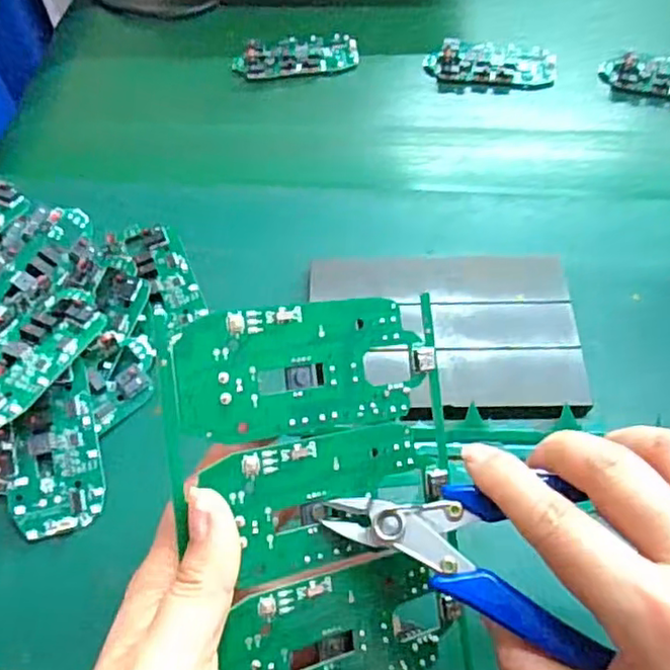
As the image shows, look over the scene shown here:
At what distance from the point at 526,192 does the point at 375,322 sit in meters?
0.227

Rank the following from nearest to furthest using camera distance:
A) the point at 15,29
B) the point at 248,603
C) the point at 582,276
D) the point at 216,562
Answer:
1. the point at 216,562
2. the point at 248,603
3. the point at 582,276
4. the point at 15,29

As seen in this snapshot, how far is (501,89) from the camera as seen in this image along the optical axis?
0.489 metres

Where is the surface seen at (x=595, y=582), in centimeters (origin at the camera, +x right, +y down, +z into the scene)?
(7.4, 7.1, 18.6)

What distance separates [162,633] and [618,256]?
0.332m

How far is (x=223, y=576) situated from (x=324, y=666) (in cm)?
6.3

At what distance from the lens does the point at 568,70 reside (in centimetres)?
50.4

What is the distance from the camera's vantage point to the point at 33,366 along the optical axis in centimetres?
32.6

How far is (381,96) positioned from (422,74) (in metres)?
0.041

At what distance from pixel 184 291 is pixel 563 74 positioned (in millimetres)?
337

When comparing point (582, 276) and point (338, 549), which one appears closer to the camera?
point (338, 549)

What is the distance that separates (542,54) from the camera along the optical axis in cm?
50.1

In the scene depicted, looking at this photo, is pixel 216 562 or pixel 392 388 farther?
pixel 392 388

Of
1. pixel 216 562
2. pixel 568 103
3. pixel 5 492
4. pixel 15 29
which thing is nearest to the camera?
pixel 216 562

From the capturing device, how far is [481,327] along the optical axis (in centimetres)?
36.4

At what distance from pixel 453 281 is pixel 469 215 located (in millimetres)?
65

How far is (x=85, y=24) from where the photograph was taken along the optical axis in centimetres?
57.0

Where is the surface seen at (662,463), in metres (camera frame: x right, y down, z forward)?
(0.103, 0.040, 0.206)

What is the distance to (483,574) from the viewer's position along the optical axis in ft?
0.725

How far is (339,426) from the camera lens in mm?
237

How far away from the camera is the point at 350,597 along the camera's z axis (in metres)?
0.237

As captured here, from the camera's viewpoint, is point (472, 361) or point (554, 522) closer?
point (554, 522)

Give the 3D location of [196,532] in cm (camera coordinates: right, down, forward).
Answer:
(-4.2, 6.1, 20.0)
